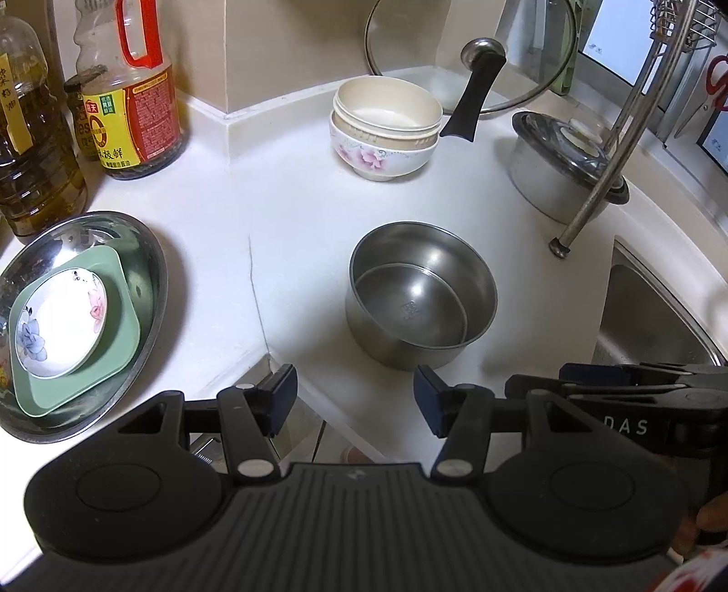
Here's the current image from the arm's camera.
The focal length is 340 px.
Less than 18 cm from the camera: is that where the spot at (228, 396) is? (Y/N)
Y
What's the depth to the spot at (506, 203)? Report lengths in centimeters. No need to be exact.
40
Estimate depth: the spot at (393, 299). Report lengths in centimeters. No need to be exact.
28
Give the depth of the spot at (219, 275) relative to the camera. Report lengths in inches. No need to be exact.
11
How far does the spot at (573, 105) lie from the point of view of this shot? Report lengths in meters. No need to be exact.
0.44
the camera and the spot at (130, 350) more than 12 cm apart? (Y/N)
Y
